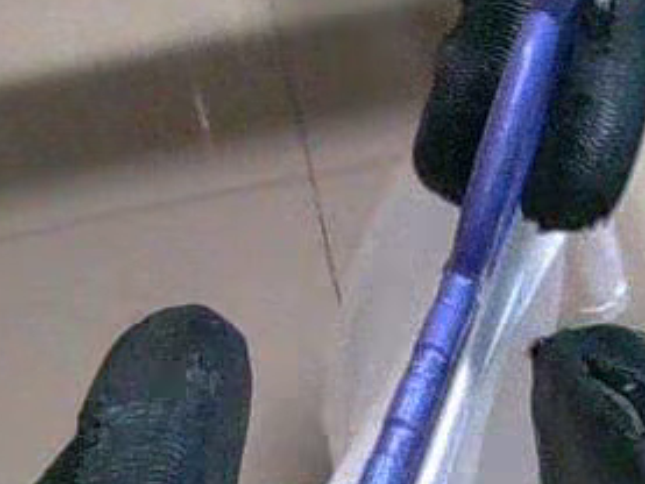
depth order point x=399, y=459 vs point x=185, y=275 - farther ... point x=185, y=275
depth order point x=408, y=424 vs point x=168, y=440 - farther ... point x=408, y=424
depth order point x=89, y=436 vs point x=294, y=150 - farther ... point x=294, y=150
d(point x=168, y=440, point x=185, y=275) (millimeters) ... 1042
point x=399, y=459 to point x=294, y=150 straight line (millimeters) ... 1133
